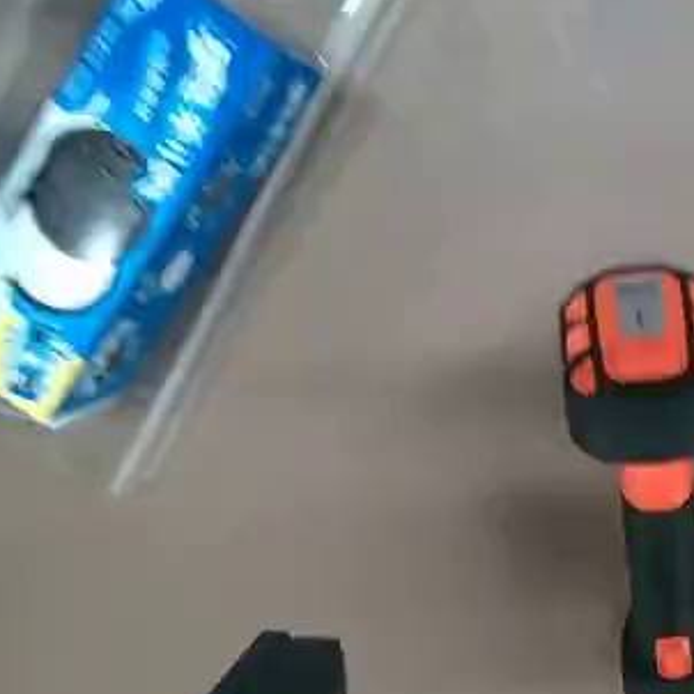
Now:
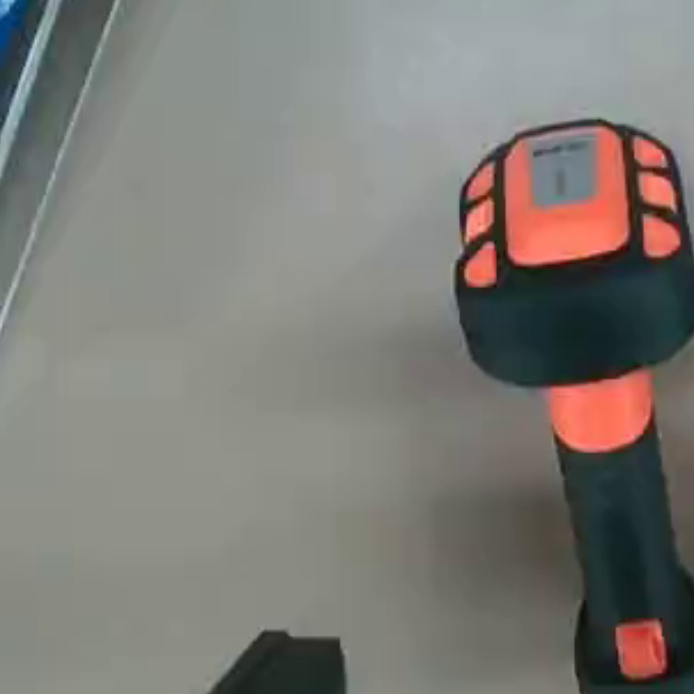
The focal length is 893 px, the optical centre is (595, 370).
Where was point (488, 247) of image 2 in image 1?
[588, 361]
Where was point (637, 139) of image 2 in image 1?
[692, 283]
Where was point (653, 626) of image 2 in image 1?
[683, 641]
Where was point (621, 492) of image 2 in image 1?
[667, 540]
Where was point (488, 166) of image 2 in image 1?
[581, 294]
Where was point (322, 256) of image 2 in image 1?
[450, 347]
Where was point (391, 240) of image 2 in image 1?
[502, 339]
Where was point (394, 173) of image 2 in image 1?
[508, 291]
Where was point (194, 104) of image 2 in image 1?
[366, 232]
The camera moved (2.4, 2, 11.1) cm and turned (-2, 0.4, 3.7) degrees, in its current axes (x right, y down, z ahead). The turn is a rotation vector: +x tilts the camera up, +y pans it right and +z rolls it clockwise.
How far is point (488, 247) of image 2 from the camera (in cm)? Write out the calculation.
In image 1: (588, 361)
Lens distortion: small
Corrected for the turn = (588, 361) rotated by (2, -0.4, -3.7) degrees = (580, 330)
Shift in x = 580 - 488 = 92 px
Pixels from centre = 580 - 595 = -15 px
Depth = (focal length * move right - pixels from centre * move ahead) / shift = (893 * 2.4 - (-15) * 11.1) / 92 = (2143.2 - (-166.5)) / 92 = 2309.7 / 92 = 25.1 cm
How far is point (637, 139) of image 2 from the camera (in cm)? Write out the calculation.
In image 1: (692, 283)
Lens distortion: small
Corrected for the turn = (692, 283) rotated by (2, -0.4, -3.7) degrees = (679, 246)
Shift in y = 246 - 139 = 107 px
Pixels from centre = 246 - 370 = -124 px
Depth = (focal length * move down - pixels from centre * move ahead) / shift = (893 * 2 - (-124) * 11.1) / 107 = (1786 - (-1376.4)) / 107 = 3162.4 / 107 = 29.6 cm
